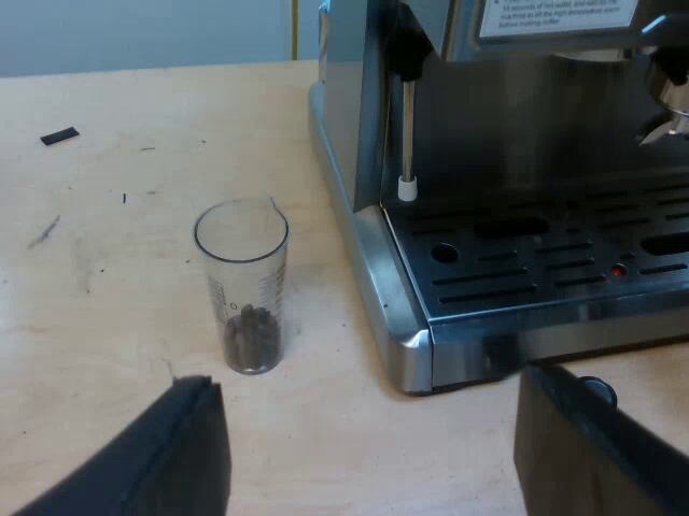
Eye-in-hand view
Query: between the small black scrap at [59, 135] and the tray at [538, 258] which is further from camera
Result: the small black scrap
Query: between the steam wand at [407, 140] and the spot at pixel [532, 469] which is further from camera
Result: the steam wand at [407, 140]
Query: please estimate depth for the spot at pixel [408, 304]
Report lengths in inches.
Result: 16.0in
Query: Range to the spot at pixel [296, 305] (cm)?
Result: 47.1cm
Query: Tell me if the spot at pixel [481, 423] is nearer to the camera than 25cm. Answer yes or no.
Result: no
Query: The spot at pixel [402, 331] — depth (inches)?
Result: 15.5in
